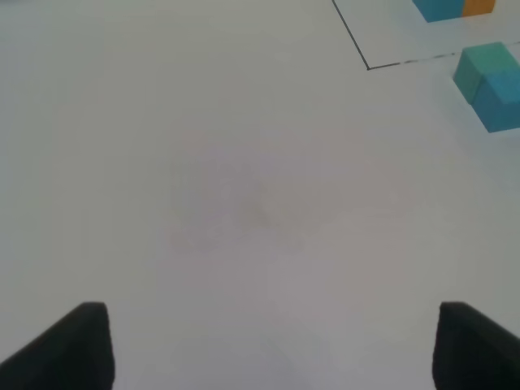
Please report the left/right offset of the teal-green cube at (481, 60) from the gripper. Use centimeters. Tell me briefly. -> Best guess: 20.7cm right.
How far is the teal-green cube at (481, 60) displaced vertically from the end effector's aim, in the end effector frame? Use centimeters. Tell me briefly. -> Shift 1.0cm up to line up.
At what distance from the camera does the teal-green cube at (481, 60) appear? Use centimeters. Tell me briefly. -> It's about 47.9cm away.
